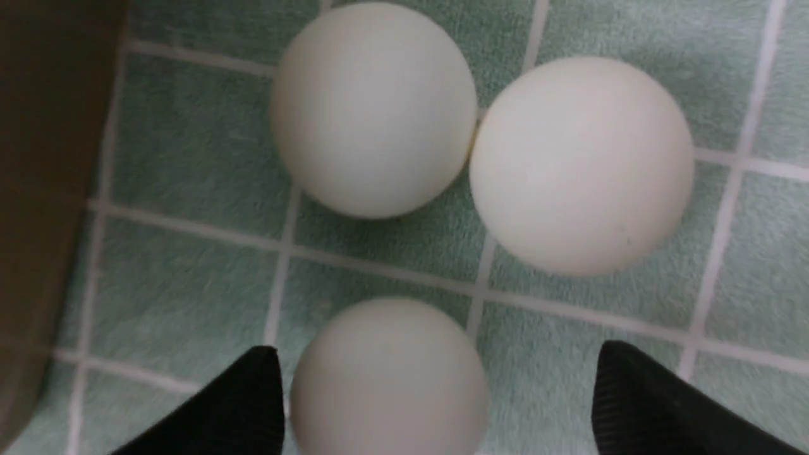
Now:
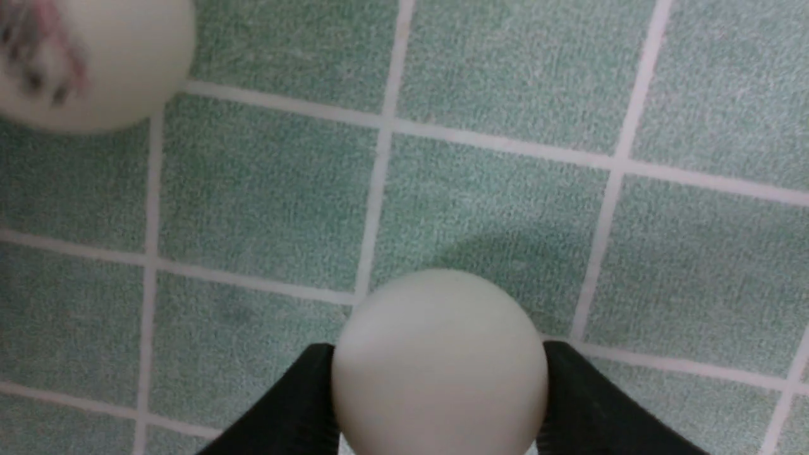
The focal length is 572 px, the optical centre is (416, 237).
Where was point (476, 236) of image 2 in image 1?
[641, 46]
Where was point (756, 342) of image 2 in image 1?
out of view
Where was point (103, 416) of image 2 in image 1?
[249, 249]
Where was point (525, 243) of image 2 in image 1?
[691, 52]
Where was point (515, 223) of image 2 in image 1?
[681, 31]
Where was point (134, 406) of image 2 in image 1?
[281, 238]
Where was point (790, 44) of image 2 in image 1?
out of view
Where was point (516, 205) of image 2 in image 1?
[682, 13]
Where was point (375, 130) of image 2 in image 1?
out of view
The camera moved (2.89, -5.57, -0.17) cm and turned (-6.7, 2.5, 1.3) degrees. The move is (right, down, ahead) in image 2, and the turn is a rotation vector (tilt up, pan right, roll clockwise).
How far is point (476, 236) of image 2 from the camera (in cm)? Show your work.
Match in image 1: (641, 46)
Lens distortion: small
With the camera's turn undone = (641, 46) rotated by (6.7, -2.5, -1.3) degrees = (617, -33)
Disparity in y = -33 - 236 = -269 px
Pixels from centre = -33 - 237 = -270 px
Depth = (focal length * move down - pixels from centre * move ahead) / disparity = (572 * (-5.57) - (-270) * (-0.17)) / (-269) = (-3186.04 - 45.9) / (-269) = -3231.94 / (-269) = 12.0 cm
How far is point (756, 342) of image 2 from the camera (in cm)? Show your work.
Match in image 1: out of view, so can't triangulate
Estimated depth: about 12.1 cm
